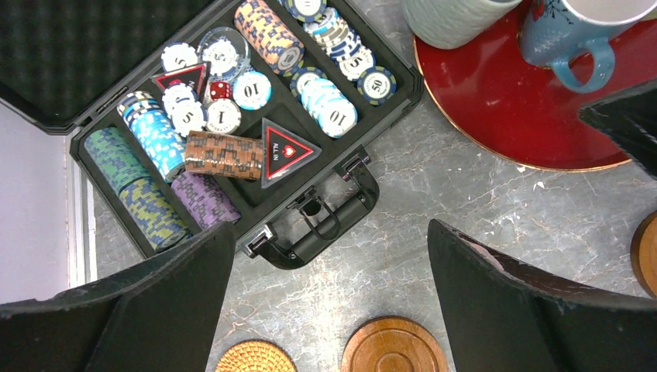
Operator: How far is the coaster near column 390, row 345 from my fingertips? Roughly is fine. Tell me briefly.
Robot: The coaster near column 390, row 345 is located 0.25m from the end effector's fingertips.
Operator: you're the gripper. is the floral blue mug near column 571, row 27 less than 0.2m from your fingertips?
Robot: no
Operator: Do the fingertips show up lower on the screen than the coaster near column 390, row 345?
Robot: No.
